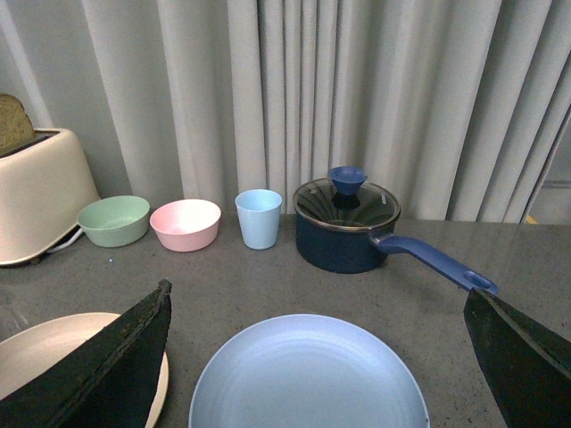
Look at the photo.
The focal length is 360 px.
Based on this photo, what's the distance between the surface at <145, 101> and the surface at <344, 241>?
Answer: approx 16.6 inches
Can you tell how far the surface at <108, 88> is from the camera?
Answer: The surface at <108, 88> sits about 22.6 inches away.
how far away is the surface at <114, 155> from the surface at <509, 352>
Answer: Straight line: 29.2 inches.
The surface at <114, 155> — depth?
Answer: Estimated at 27.3 inches.
